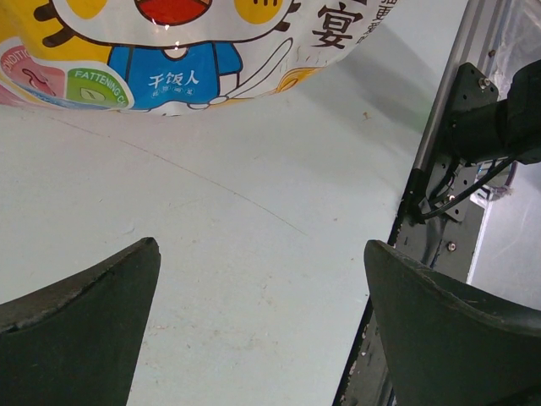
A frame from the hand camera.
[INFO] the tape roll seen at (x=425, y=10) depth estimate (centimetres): not found
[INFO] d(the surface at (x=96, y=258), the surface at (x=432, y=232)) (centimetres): 35.2
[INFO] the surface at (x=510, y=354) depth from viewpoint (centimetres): 6.2
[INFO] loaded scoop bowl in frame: 0
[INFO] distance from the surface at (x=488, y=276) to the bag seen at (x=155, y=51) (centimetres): 46.8
